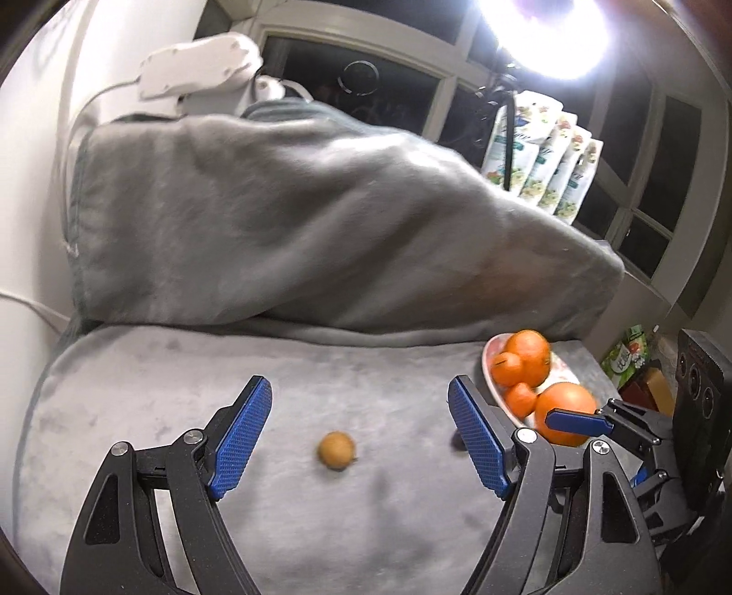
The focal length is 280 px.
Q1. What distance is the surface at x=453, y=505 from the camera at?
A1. About 18 centimetres.

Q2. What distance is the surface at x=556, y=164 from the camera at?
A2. About 39 centimetres.

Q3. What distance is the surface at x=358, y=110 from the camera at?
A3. About 84 centimetres.

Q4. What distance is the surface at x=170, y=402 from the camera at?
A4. About 18 centimetres.

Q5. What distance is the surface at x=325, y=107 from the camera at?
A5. About 19 centimetres.

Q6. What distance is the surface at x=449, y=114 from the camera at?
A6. About 81 centimetres.

